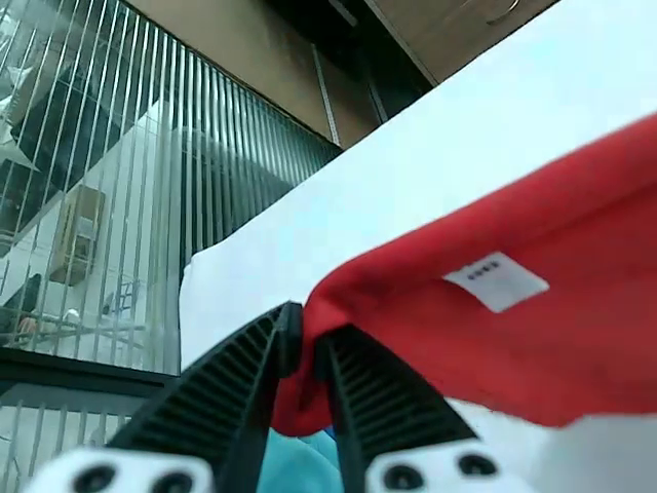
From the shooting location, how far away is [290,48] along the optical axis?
185.3cm

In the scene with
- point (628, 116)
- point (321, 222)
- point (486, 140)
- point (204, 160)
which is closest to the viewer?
point (628, 116)

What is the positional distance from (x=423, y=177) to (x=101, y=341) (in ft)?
1.723

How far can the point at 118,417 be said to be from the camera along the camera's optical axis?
57.1 centimetres

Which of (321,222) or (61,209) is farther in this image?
(61,209)

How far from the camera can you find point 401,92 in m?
1.983

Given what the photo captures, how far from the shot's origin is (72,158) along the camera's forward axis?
2.740 feet

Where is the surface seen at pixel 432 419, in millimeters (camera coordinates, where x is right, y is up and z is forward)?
(19, -32, 86)

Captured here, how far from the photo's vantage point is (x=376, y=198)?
0.517 metres

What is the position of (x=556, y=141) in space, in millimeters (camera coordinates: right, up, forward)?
(199, 93, 407)

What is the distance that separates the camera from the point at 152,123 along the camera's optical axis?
1.037 meters

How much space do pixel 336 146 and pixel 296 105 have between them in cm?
20.2

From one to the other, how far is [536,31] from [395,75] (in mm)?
1676

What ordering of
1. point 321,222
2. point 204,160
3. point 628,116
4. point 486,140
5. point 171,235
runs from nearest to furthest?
point 628,116, point 486,140, point 321,222, point 171,235, point 204,160

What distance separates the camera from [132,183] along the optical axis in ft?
2.933

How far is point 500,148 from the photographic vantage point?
440 millimetres

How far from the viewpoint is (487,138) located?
1.485ft

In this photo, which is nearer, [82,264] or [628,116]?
[628,116]

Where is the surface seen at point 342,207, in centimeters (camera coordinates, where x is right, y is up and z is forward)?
(1.7, 4.7, 54.7)

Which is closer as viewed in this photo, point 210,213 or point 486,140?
point 486,140

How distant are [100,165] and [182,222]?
7.03 inches

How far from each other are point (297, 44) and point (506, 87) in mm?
1654
